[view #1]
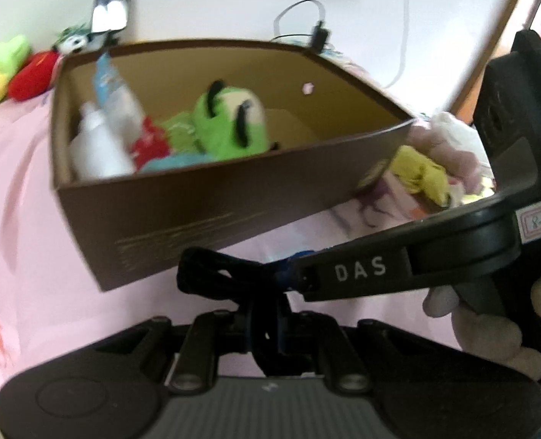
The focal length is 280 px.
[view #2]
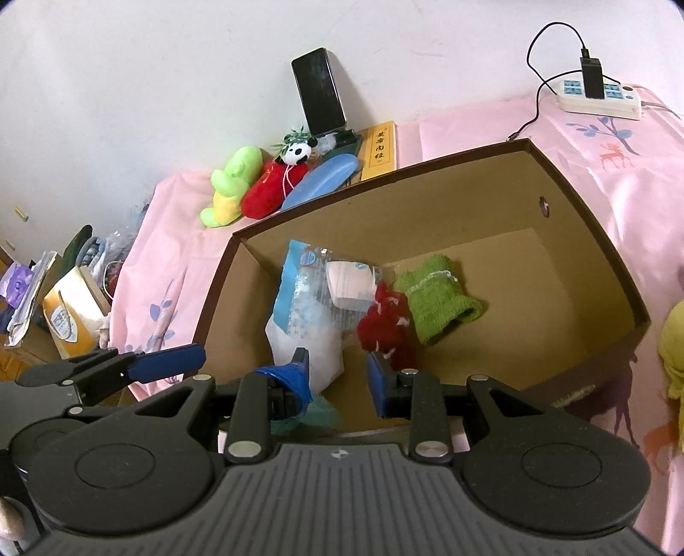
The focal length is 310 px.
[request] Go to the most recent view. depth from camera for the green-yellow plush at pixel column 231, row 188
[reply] 0.574 meters
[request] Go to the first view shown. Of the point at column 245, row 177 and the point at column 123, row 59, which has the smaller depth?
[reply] The point at column 245, row 177
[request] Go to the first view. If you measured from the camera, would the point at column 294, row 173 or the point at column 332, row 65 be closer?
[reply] The point at column 294, row 173
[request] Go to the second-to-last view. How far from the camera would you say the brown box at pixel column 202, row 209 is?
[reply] 0.166 meters
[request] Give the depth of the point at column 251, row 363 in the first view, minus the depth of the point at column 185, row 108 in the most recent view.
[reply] -0.427 meters
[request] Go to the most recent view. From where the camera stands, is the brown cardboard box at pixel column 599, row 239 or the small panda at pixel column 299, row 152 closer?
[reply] The brown cardboard box
